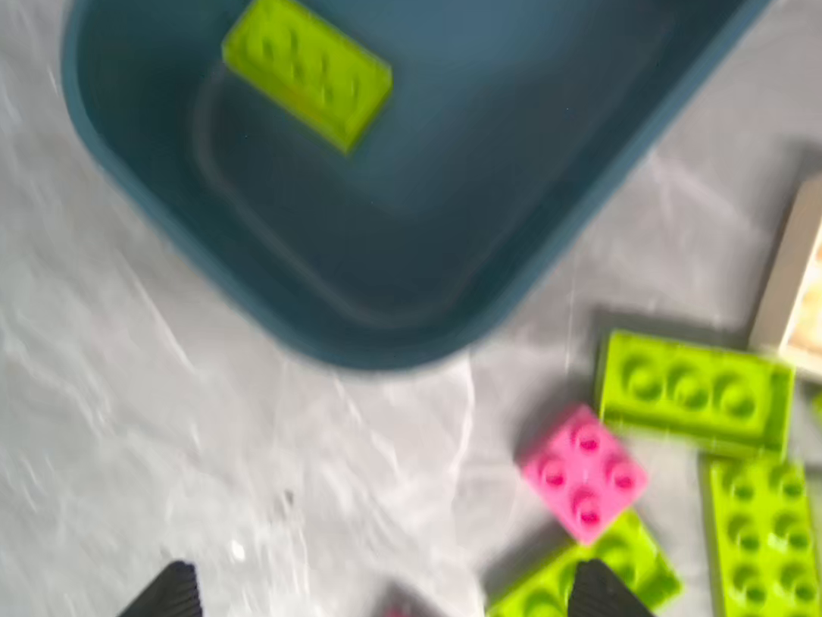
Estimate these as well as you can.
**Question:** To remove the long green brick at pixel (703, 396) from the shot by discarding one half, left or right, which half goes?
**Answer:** Right.

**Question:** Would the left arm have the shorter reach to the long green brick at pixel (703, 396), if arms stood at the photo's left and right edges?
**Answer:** No.

